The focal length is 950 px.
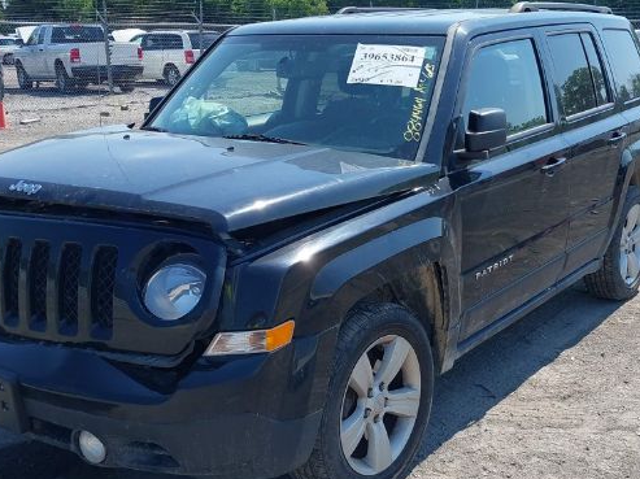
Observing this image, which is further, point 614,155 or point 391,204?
point 614,155

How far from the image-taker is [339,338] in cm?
361

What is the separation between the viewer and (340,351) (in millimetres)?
3581

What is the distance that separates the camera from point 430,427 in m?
4.69

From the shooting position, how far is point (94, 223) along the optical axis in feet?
11.5

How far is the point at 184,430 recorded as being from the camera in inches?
128

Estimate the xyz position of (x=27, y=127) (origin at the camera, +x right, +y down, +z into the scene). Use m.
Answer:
(-5.44, -2.09, 18.39)

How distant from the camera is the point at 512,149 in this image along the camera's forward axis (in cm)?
481

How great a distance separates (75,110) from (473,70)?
58.8ft

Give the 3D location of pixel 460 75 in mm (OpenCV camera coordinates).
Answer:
(673, -785, 4521)

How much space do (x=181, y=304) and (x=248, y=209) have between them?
1.32ft

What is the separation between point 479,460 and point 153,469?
166 centimetres

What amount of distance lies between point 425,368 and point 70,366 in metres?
1.50

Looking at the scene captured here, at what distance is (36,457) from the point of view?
4442mm

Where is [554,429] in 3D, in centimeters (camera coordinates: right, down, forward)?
(118, 95, 464)

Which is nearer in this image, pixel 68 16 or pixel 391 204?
pixel 391 204

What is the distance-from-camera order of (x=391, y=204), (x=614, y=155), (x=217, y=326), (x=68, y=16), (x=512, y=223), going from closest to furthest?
1. (x=217, y=326)
2. (x=391, y=204)
3. (x=512, y=223)
4. (x=614, y=155)
5. (x=68, y=16)

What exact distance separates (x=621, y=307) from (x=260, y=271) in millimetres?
4087

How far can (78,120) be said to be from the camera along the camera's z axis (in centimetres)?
1946

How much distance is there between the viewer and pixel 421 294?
13.4 ft

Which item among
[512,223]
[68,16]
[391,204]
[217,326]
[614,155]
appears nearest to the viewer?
[217,326]

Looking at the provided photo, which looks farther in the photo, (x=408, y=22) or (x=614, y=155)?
(x=614, y=155)

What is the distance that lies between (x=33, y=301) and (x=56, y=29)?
25.4 meters
